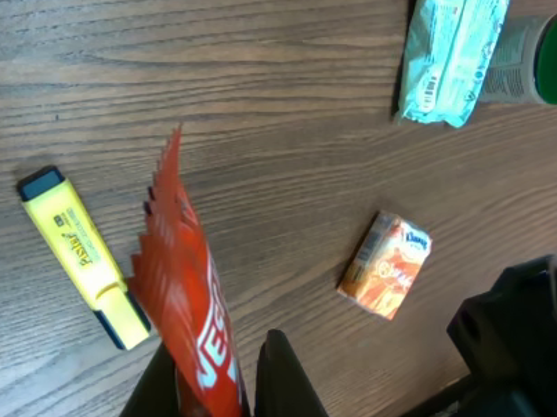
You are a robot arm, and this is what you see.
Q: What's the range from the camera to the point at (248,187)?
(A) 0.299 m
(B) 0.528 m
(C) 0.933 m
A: A
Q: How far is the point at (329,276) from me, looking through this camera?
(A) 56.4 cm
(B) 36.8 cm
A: B
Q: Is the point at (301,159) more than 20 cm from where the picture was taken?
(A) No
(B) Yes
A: B
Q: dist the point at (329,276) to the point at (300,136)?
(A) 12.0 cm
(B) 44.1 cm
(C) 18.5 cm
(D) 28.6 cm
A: A
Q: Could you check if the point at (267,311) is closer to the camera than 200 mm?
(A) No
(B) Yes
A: A
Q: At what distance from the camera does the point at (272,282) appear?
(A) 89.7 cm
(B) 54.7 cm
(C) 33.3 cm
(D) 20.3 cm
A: C
